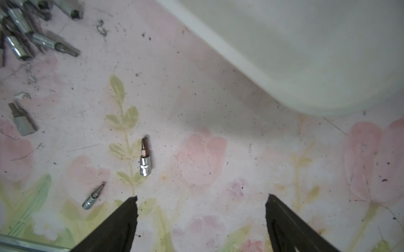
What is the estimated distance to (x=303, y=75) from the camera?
0.436 ft

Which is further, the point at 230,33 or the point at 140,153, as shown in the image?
the point at 140,153

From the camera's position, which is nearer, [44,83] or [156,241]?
[44,83]

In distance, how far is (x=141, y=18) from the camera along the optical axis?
5.03 inches

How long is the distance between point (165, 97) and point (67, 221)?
0.660ft

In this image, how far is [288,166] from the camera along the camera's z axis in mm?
159

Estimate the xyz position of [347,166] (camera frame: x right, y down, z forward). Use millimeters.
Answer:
(164, 45, 157)

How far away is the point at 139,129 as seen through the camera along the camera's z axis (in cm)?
15.3

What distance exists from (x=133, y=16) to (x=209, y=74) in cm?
8.4

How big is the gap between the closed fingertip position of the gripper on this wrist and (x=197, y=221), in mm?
107

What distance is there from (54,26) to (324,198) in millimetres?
330

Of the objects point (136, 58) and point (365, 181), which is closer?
point (136, 58)

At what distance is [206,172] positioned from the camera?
163mm

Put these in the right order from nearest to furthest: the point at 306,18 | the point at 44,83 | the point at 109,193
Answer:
the point at 306,18
the point at 44,83
the point at 109,193

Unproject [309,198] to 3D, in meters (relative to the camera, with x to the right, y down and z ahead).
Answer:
(0.130, 0.084, 0.168)

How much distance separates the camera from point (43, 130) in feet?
0.508

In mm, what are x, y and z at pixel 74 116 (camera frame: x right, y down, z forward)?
(-134, -6, 151)

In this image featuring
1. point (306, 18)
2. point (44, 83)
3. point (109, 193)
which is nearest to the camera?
point (306, 18)

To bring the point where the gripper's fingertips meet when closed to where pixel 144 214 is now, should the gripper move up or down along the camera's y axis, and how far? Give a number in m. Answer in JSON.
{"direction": "down", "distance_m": 0.057}

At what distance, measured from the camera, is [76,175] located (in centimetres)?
16.7

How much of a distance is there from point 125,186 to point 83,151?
0.060 m

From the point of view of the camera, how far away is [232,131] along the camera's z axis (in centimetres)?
15.1

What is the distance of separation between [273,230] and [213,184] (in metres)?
0.085

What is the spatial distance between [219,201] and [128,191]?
4.32 inches

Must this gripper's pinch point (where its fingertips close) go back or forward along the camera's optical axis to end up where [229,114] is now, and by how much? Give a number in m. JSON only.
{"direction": "forward", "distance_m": 0.052}

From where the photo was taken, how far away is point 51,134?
6.13 inches

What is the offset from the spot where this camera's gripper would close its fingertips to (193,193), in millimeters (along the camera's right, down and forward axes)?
(-8, 28, 75)
